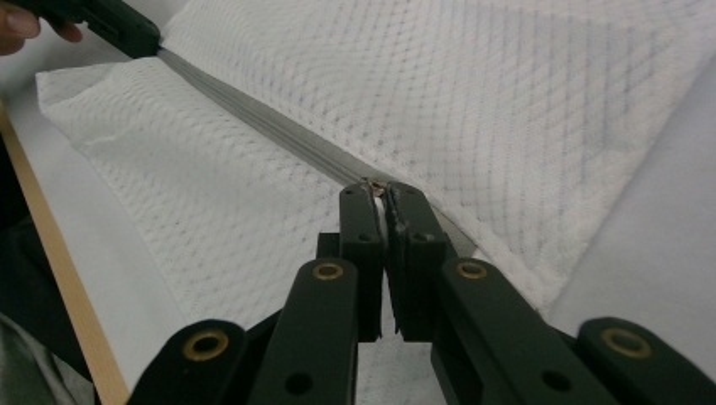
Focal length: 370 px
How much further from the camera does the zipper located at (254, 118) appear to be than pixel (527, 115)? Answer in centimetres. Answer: 5.1
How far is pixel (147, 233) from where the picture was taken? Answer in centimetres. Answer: 18.3
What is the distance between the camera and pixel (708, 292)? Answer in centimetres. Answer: 10.0
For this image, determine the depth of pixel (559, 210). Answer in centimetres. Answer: 12.0
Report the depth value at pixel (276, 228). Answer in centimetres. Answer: 14.7
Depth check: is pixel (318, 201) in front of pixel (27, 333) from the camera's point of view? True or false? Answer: True
